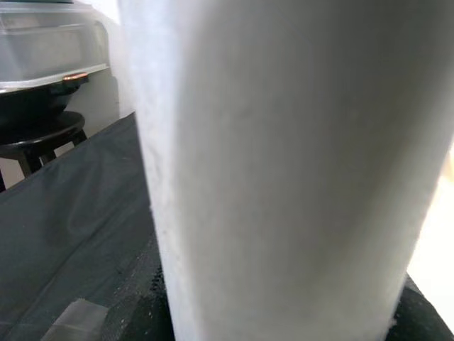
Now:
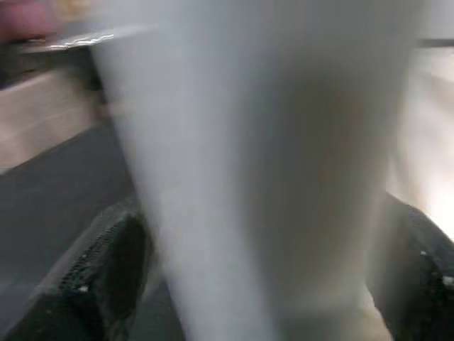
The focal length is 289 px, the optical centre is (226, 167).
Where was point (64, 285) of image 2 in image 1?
on the gripper
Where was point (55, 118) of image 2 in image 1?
out of view
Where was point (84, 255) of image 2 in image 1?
on the gripper
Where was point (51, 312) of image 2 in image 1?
on the gripper
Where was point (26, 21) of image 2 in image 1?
out of view
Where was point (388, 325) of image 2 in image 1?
out of view
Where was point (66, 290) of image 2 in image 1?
on the gripper
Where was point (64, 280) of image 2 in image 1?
on the gripper
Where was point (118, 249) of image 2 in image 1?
on the gripper
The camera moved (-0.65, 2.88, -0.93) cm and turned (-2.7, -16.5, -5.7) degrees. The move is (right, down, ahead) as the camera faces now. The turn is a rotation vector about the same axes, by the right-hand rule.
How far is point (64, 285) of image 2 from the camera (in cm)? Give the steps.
Match in image 1: it moves with the camera, so can't triangulate
Depth ≈ 6.0 cm
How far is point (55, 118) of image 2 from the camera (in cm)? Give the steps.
Match in image 1: out of view, so can't triangulate
Depth ≈ 92.6 cm
